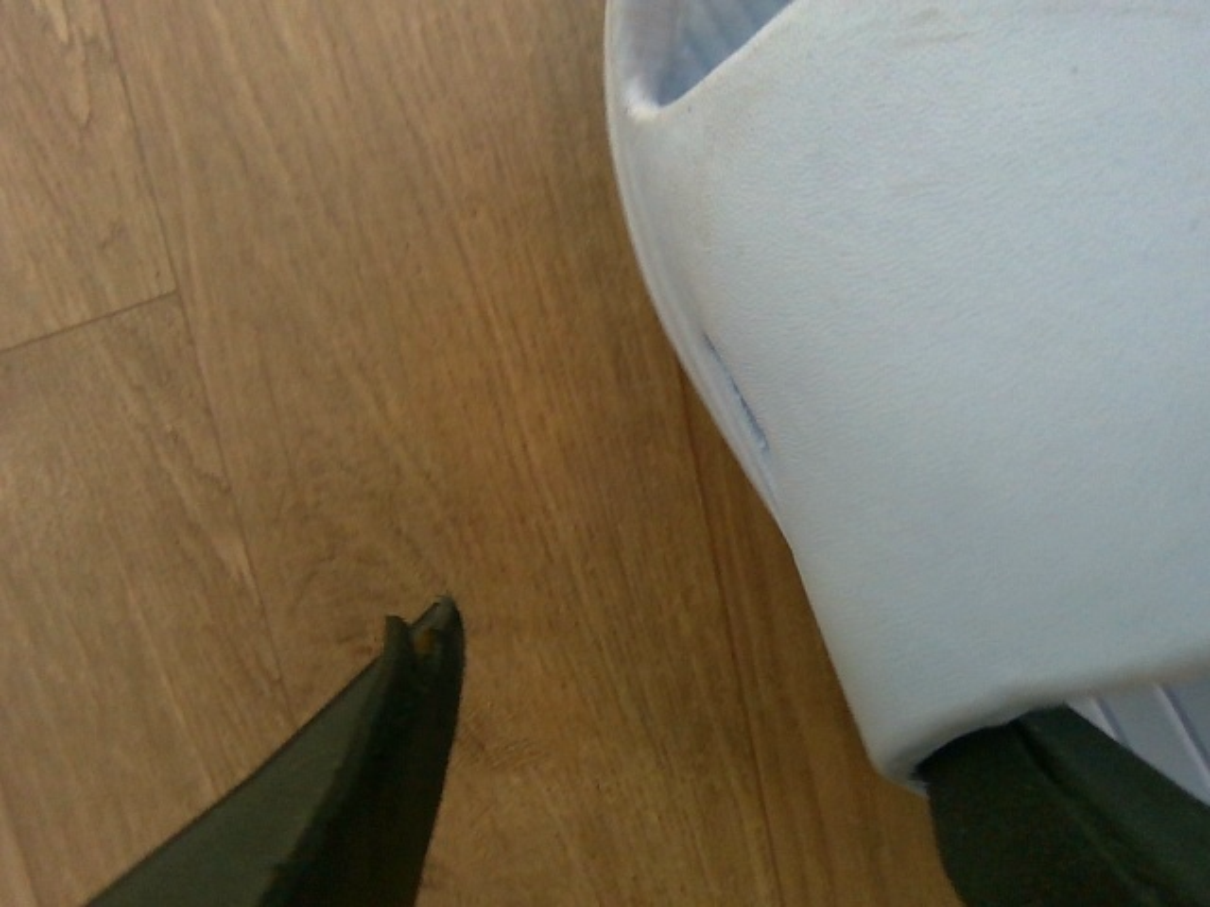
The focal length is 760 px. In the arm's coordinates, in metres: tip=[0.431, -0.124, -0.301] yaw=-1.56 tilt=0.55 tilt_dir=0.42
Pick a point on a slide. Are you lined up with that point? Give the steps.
Slide: pixel (946, 341)
Where the gripper would land: (700, 574)
Error right in the picture ≈ 0.028 m
Error up in the picture ≈ 0.034 m
Picture right, in the arm's axes = (cos(yaw), sin(yaw)) = (cos(-1.56), sin(-1.56)) = (0.011, -1.000)
Picture up, in the arm's axes = (-sin(yaw), cos(yaw)) = (1.000, 0.011)
Move = error right × picture right + error up × picture up = 0.028 × (0.011, -1.000) + 0.034 × (1.000, 0.011) = (0.034, -0.028) m
Target = tip + move = (0.431, -0.124) + (0.034, -0.028) = (0.465, -0.152) m
Length of the move = √(0.034² + (-0.028)²) = 0.044 m
Lined up (within 0.02 m)? 0.044 ≥ 0.02, so no
